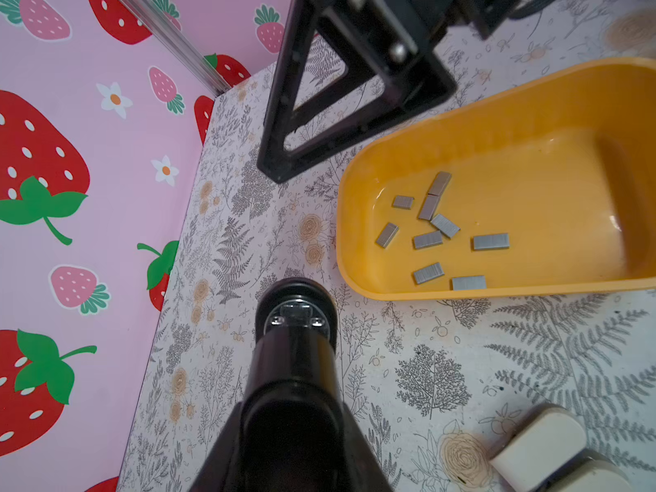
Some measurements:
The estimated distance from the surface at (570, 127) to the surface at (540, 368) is 201 millimetres.
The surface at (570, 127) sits 283 millimetres from the camera.
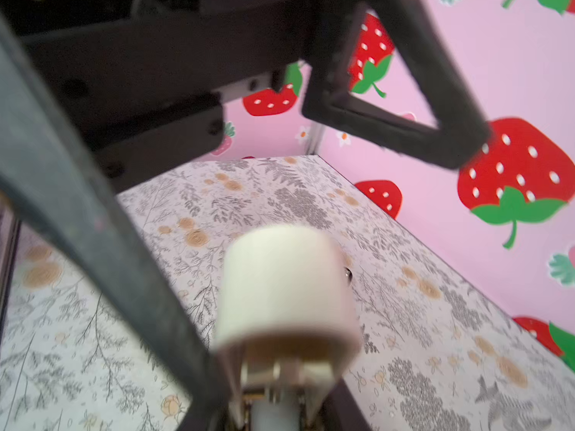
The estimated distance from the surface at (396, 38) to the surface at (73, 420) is 358 millimetres.
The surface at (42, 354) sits 260 millimetres from the camera.
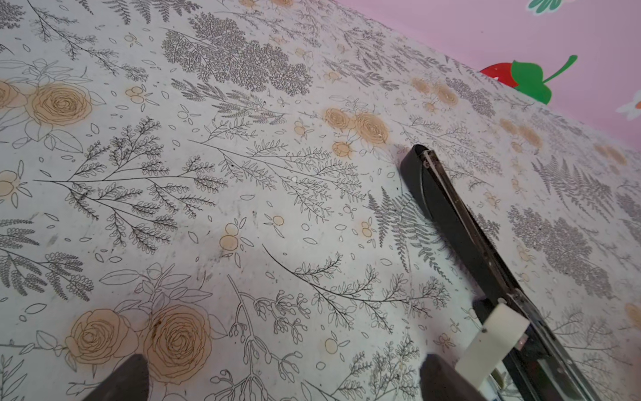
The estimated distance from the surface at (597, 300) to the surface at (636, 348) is 47 millimetres.
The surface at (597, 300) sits 344 millimetres from the camera.
